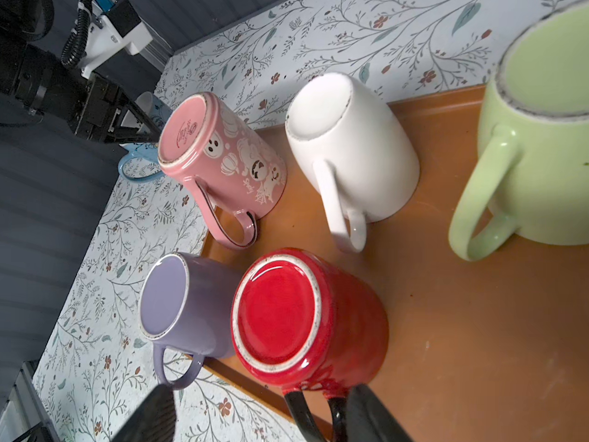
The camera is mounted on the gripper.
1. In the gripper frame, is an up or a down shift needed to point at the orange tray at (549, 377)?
The gripper should go down.
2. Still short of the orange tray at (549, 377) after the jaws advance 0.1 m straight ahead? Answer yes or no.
no
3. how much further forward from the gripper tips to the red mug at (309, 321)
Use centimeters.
7.5 cm more.
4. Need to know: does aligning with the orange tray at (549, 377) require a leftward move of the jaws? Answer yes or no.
no
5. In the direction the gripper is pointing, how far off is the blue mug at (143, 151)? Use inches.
Around 14.6 in to go.
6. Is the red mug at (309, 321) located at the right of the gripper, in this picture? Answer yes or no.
yes
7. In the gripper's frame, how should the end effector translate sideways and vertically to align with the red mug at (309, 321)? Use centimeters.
You'd move 2.5 cm to the right and 3.9 cm down.
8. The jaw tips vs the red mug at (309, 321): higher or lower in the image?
The jaw tips are lower in the image.
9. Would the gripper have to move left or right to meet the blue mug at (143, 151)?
My answer: left.
